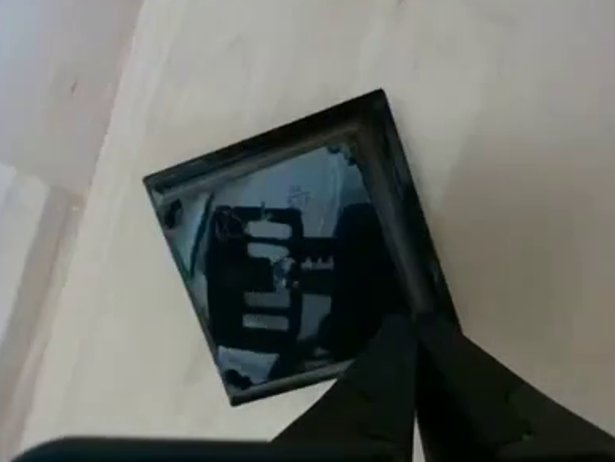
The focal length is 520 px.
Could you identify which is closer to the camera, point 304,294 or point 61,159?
point 304,294

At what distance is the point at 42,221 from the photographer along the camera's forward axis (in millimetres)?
163

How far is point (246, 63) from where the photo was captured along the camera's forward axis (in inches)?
5.39

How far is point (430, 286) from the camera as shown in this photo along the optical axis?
123 millimetres

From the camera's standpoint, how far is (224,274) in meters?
0.135

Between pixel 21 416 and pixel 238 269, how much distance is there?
0.321 feet

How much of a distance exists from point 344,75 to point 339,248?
0.043m

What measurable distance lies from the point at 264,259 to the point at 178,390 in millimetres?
53

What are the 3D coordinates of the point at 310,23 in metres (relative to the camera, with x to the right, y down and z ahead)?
(0.001, -0.052, 0.132)

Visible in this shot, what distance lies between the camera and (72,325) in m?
0.162

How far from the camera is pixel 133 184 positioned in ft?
0.495

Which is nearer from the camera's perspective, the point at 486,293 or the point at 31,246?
the point at 486,293

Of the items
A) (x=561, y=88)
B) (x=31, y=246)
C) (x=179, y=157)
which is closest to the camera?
(x=561, y=88)

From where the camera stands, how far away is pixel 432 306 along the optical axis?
0.124 meters

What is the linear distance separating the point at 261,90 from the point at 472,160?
57 mm

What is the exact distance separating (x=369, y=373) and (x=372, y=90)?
0.253ft

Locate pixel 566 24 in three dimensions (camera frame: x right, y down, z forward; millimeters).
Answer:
(58, -47, 113)

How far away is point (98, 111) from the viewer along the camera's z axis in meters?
0.152

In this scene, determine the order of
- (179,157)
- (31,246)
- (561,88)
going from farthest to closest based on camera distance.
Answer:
(31,246)
(179,157)
(561,88)

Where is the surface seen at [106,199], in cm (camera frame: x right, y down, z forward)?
(-5.8, -0.9, 15.4)

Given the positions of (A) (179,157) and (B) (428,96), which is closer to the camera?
(B) (428,96)

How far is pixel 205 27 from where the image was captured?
0.140 m
